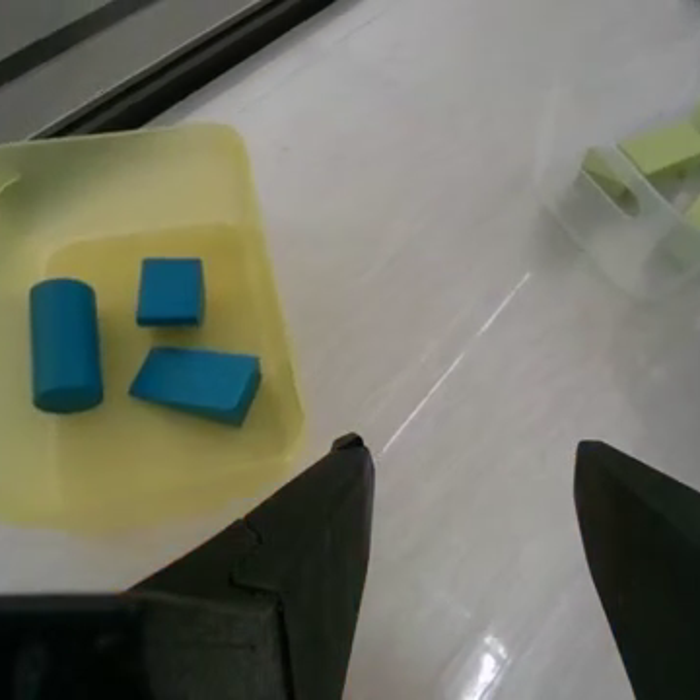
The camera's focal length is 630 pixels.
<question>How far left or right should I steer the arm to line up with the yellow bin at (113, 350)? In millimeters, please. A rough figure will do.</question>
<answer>left 172</answer>
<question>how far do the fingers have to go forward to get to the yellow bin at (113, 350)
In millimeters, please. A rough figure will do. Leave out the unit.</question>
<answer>213</answer>
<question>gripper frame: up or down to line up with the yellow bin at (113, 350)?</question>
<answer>down</answer>
